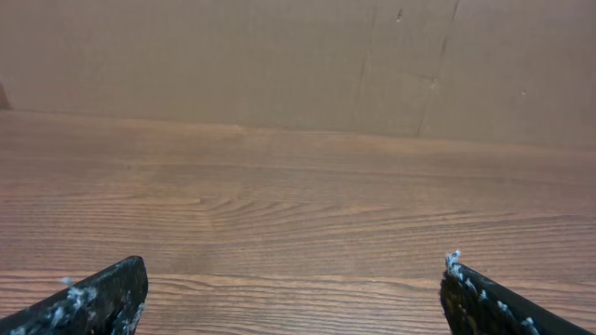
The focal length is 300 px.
In this photo, of the spot at [235, 31] and the spot at [202, 280], the more distant one is the spot at [235, 31].
Of the spot at [167, 234] and the spot at [365, 186], the one in front from the camera's view is the spot at [167, 234].
The camera is separated from the spot at [182, 114] by 0.599 m.
From the viewpoint of this photo, the spot at [322, 90] is 0.590 m away.
The z-distance from the camera to the spot at [442, 71] is 0.583 m.
